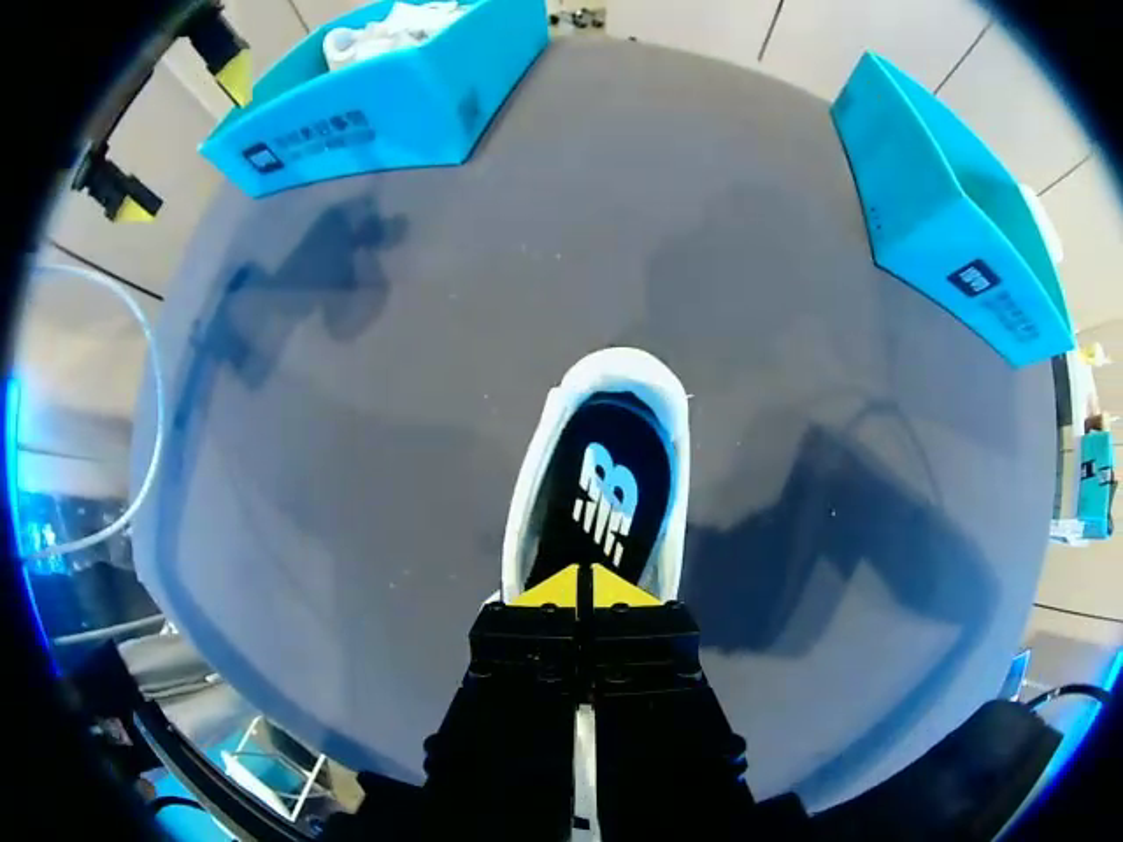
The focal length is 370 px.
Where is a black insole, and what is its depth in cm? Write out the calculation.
Pixel: (618, 456)
Edges: (543, 485), (667, 502)
Size in pixels = √((667 − 543)² + (502 − 485)²) = 125 px
Real size ≈ 5.2 cm
Depth = focal length × real size / size in pixels = 370 × 5.2 / 125 = 15.4 cm
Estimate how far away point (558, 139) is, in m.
0.266
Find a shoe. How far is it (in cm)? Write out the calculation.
Pixel: (602, 486)
Edges: (520, 472), (688, 480)
Size in pixels = √((688 − 520)² + (480 − 472)²) = 168 px
Real size ≈ 6.9 cm
Depth = focal length × real size / size in pixels = 370 × 6.9 / 168 = 15.2 cm
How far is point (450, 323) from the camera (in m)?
0.248
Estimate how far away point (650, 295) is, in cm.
25.0
